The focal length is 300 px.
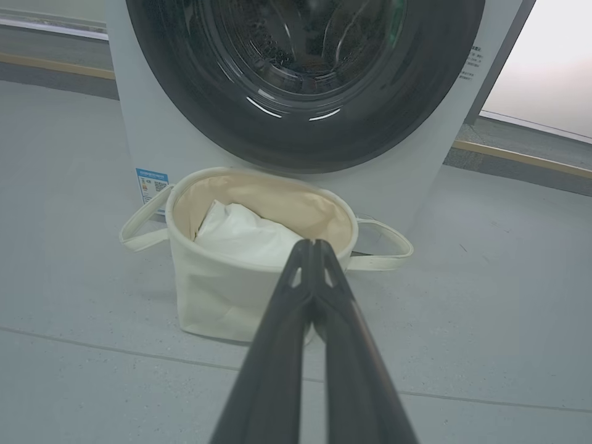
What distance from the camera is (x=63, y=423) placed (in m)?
0.443

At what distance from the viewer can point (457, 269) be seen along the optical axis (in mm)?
776

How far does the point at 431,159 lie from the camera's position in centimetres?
54.4

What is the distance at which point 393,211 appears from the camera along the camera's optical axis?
2.097ft

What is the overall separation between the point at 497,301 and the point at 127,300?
0.825 metres

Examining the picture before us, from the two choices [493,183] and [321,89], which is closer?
[321,89]

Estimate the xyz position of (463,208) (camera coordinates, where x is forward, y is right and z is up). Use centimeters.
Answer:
(100.3, 57.5, 4.7)

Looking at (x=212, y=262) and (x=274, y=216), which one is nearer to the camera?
(x=212, y=262)

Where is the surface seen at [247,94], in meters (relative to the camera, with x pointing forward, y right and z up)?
(0.530, -0.085, 0.222)

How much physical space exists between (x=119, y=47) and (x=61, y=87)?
1204 mm

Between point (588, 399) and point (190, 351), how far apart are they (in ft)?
2.539

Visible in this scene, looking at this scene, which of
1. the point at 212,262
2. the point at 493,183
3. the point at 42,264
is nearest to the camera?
the point at 212,262

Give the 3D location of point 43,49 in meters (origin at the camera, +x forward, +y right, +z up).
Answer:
(1.319, -1.092, 0.745)

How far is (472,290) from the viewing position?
2.386 feet

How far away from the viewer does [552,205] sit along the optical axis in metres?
1.126

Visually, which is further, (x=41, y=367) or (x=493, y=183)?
(x=493, y=183)

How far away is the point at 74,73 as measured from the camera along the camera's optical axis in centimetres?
132.3

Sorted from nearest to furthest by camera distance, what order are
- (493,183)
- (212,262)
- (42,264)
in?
(212,262)
(42,264)
(493,183)

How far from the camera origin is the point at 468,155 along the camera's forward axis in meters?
1.201

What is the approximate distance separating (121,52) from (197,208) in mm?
286

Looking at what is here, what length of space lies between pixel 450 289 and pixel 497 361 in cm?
18.2

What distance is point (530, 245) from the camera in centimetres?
90.5

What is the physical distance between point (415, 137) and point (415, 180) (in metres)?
0.095
